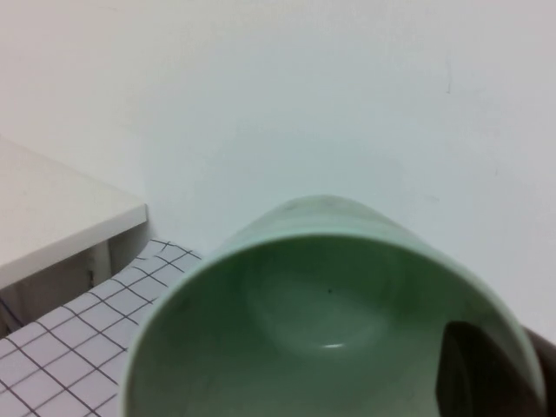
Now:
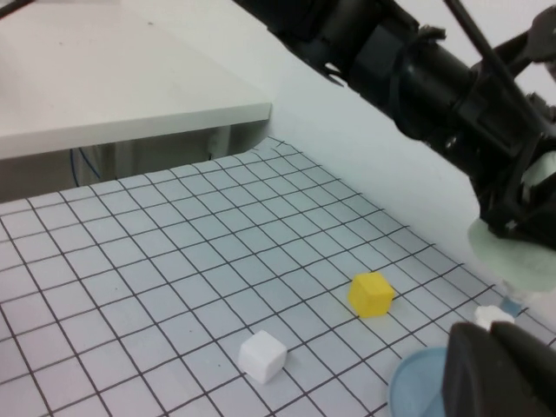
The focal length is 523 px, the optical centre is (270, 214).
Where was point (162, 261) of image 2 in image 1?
out of view
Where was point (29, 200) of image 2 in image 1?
out of view
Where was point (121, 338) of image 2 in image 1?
out of view
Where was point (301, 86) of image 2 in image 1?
[171, 183]
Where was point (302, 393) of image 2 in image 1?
out of view
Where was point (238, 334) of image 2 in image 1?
out of view
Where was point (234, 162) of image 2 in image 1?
[115, 287]
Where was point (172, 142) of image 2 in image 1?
[41, 276]
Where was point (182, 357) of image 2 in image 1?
out of view
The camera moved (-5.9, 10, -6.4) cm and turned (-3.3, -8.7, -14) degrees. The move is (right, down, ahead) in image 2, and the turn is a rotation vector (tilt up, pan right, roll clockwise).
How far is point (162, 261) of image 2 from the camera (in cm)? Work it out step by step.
In image 1: out of view, so can't triangulate
Estimated depth ≈ 61.5 cm
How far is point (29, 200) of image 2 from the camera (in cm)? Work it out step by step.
In image 1: out of view, so can't triangulate
Estimated depth ≈ 67.3 cm
